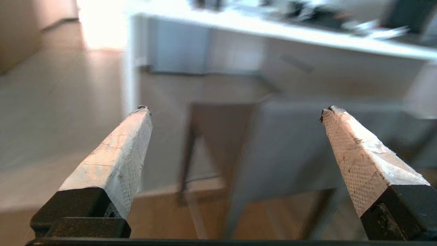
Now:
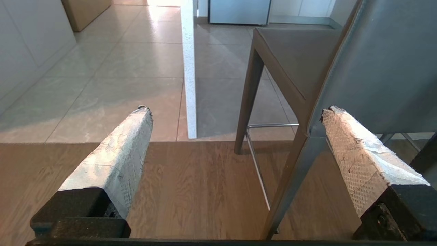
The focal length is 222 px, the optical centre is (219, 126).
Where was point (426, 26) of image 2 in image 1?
[290, 137]
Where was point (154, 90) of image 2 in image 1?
[92, 143]
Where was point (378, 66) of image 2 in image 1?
[269, 159]
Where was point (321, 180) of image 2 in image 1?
[254, 224]
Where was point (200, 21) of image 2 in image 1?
[143, 70]
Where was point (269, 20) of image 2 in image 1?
[208, 71]
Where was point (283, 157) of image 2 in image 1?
[221, 205]
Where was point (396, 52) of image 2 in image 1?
[278, 151]
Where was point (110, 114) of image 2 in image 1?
[39, 173]
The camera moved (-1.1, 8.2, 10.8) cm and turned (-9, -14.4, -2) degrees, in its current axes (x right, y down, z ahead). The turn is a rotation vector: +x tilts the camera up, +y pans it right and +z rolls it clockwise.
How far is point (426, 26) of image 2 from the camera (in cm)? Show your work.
Match in image 1: (290, 137)
Lens distortion: small
Corrected for the turn = (290, 137) rotated by (9, 14.4, 2) degrees = (359, 105)
Shift in y = 105 - 26 = 79 px
Pixels from centre = 105 - 126 = -21 px
Depth = (focal length · move down - pixels from centre · move ahead) / shift = (222 · 8.2 - (-21) · 10.8) / 79 = (1820.4 - (-226.8)) / 79 = 2047.2 / 79 = 25.9 cm
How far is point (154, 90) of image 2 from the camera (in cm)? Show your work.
Match in image 1: (92, 143)
Lens distortion: small
Corrected for the turn = (92, 143) rotated by (9, 14.4, 2) degrees = (158, 105)
Shift in y = 105 - 90 = 15 px
Pixels from centre = 105 - 126 = -21 px
Depth = (focal length · move down - pixels from centre · move ahead) / shift = (222 · 8.2 - (-21) · 10.8) / 15 = (1820.4 - (-226.8)) / 15 = 2047.2 / 15 = 136.5 cm
